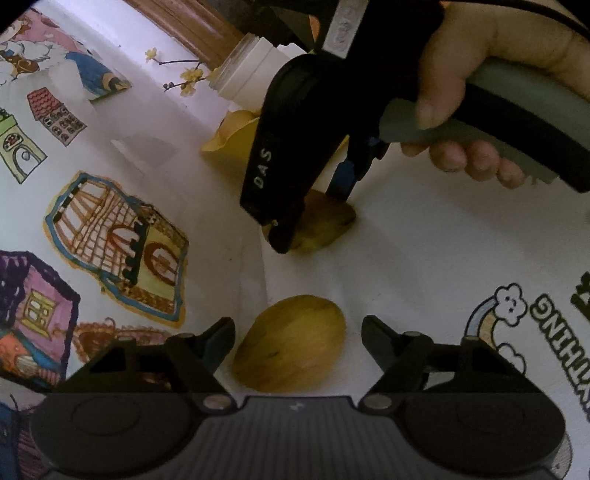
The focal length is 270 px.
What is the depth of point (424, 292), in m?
0.149
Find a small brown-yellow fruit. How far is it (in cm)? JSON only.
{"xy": [291, 347], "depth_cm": 13.3}
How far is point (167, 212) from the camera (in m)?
0.186
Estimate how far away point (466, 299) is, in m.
0.128
